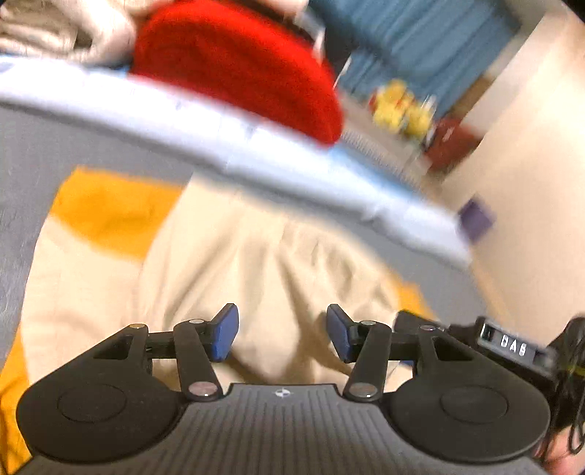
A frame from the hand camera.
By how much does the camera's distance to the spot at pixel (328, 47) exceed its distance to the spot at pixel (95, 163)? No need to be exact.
38 centimeters
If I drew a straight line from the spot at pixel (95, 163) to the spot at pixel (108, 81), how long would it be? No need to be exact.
25 centimeters
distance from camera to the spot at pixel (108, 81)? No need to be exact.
39 centimeters
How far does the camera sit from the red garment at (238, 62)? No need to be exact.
49 centimeters
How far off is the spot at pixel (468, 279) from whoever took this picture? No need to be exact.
93 centimeters
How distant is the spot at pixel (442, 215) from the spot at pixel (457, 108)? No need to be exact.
135 centimeters
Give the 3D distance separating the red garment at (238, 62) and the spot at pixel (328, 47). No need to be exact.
38 centimeters
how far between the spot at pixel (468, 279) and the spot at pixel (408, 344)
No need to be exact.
111 centimeters
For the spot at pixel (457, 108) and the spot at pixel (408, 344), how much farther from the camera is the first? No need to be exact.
157 centimeters
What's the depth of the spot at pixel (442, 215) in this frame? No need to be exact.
102 centimeters
